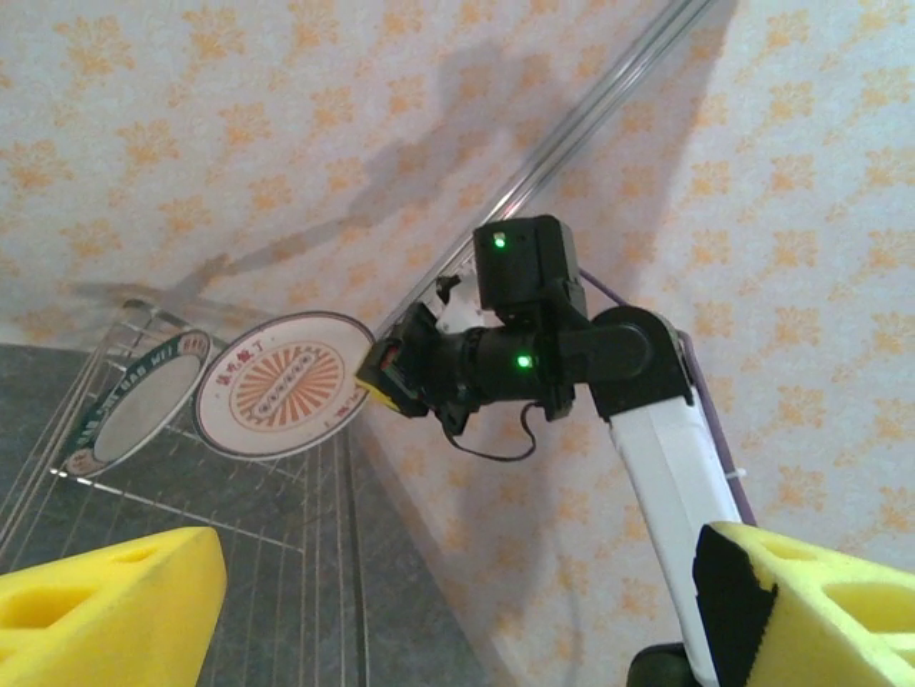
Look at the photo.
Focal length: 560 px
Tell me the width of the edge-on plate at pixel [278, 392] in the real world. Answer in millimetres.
178 mm
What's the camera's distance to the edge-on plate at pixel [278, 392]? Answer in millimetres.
536 mm
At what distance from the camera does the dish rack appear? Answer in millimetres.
605 mm
